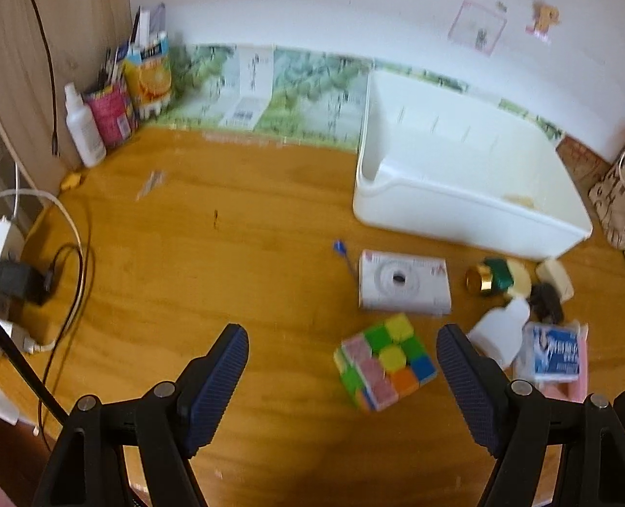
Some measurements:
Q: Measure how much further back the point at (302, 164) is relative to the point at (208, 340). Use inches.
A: 4.9
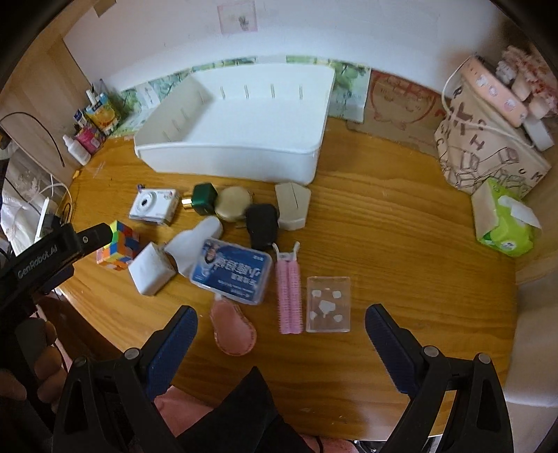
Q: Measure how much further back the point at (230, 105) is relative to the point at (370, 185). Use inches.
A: 3.7
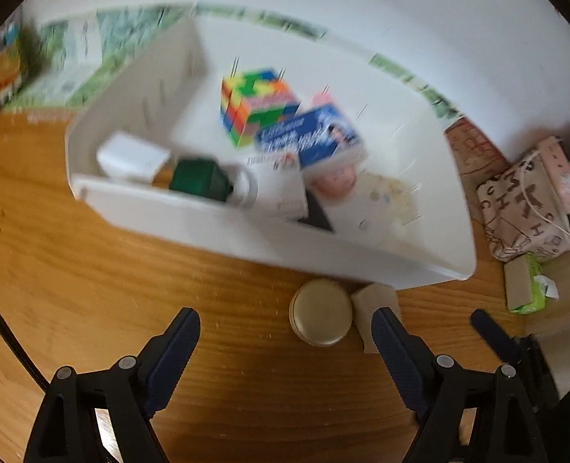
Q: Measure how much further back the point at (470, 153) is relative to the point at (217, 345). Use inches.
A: 6.0
